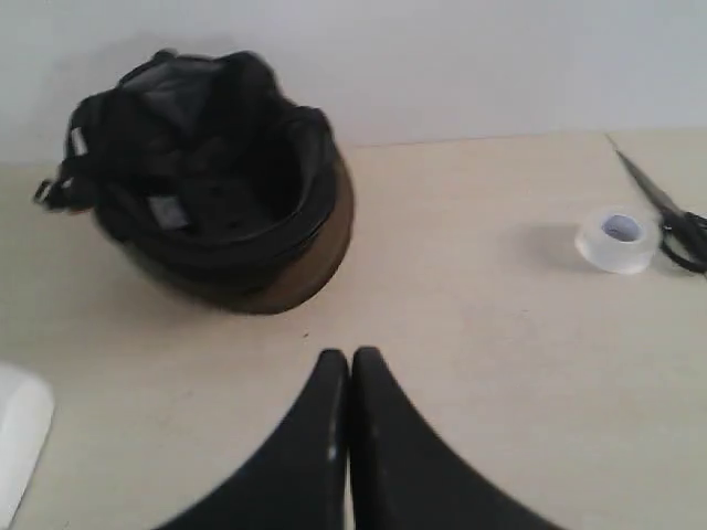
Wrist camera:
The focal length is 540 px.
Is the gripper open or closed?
The gripper looks closed, with its two dark fingertips almost touching.
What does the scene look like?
A pale wooden-looking surface sits against a light wall, with an open black fabric item with a brown lower part at the upper left. A roll of clear or whitish tape and a pair of dark scissors are at the right, and part of a white object shows at the left edge. Dark gripper fingers reach in from the bottom.
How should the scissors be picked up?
Grip them by the black handles and keep clear of the pointed blades.
Is distance camera to the surface at (352, 76) smaller than 45 cm? True or false?
False.
Can you tell me whether the surface at (704, 87) or the point seen at (211, 182) is closer to the camera?
The point seen at (211, 182).
What is the true 3D distance from the point seen at (211, 182) to the surface at (704, 87)?
~62.3 cm.
What's the range from the camera to the surface at (354, 470)?
~10.1 cm.
